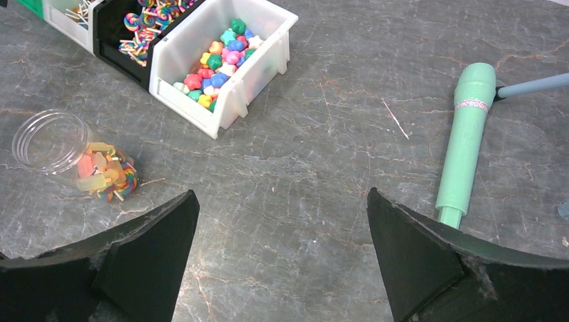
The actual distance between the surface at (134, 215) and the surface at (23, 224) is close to 14.0cm.
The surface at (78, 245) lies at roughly 8.2cm from the camera.
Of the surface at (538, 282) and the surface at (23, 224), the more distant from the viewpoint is the surface at (23, 224).
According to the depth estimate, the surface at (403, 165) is 37.3cm from the camera.
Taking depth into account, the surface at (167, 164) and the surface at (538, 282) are 39.3cm apart.
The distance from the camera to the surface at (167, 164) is 39.0cm.
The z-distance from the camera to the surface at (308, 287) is 32.3cm.
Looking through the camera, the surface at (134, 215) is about 36.5cm away.
